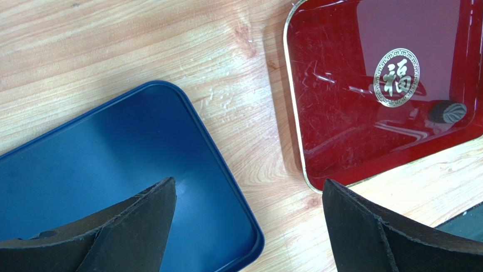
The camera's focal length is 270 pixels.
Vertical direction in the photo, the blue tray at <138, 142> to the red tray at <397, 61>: up.
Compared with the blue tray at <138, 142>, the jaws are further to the right in the image.
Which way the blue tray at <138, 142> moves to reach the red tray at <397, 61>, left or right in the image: right.
